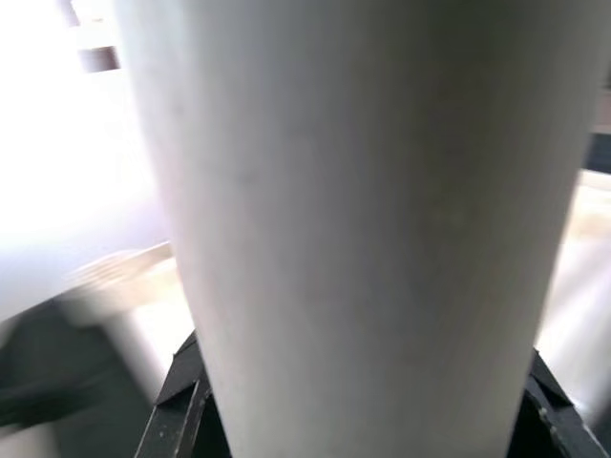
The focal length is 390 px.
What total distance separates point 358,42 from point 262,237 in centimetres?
2.8

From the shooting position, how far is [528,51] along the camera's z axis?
4.6 centimetres

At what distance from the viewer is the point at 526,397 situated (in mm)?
65

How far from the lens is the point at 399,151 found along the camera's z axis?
0.159 feet

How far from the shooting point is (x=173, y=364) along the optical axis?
0.075 metres

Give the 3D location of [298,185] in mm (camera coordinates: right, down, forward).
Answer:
(-1, -5, 51)

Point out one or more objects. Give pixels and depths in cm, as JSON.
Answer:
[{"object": "leg", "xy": [372, 219], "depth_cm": 5.1}]

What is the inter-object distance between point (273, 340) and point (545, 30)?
0.054 m

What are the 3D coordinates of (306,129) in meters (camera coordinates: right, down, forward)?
(0.000, -0.012, 0.049)

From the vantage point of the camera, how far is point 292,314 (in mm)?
56

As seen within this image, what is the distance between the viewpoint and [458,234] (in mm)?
51

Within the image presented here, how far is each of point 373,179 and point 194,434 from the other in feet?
0.156

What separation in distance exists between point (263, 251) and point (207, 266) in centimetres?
1.2

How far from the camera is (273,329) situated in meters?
0.058

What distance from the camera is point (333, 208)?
0.051 meters
